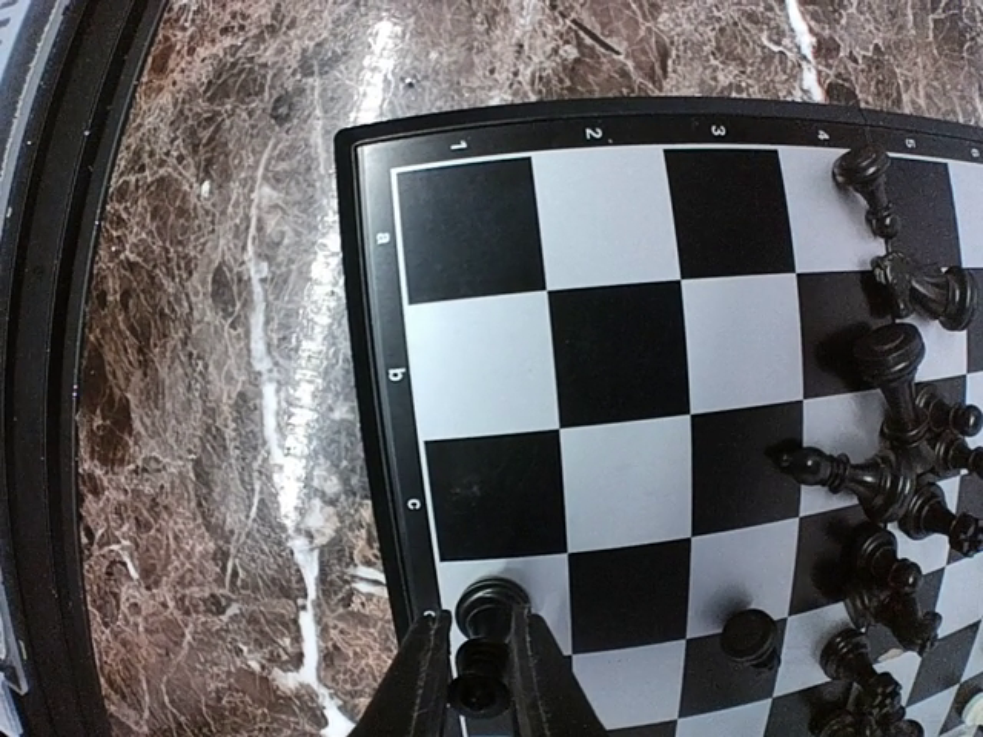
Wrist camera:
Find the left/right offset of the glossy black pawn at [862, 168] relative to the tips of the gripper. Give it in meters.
right: 0.091
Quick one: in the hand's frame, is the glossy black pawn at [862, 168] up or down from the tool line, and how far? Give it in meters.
up: 0.089
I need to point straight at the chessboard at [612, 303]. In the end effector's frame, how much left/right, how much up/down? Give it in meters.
right: 0.030, then up: 0.051
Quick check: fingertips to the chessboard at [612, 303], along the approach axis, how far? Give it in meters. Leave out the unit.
0.049
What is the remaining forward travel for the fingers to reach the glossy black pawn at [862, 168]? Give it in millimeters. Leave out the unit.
45
